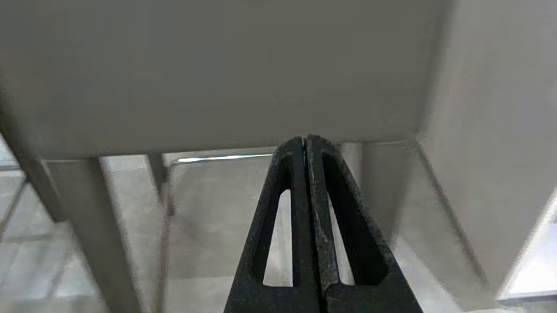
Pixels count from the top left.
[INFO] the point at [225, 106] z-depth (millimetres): 387
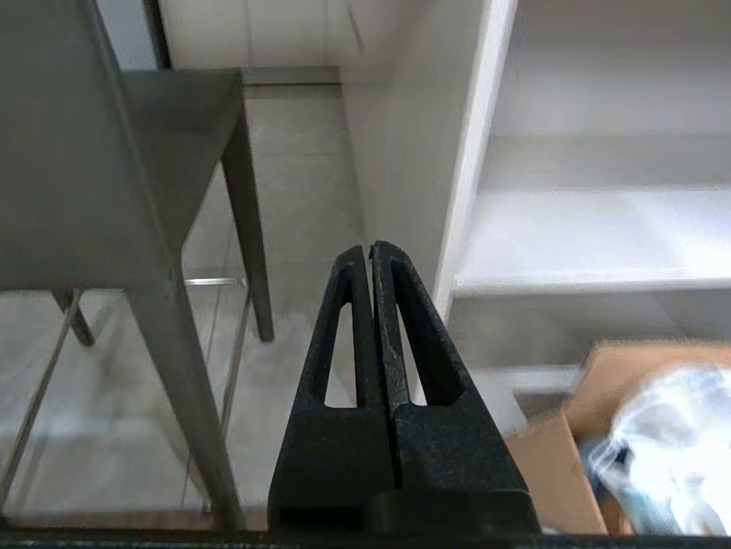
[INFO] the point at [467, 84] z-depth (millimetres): 379
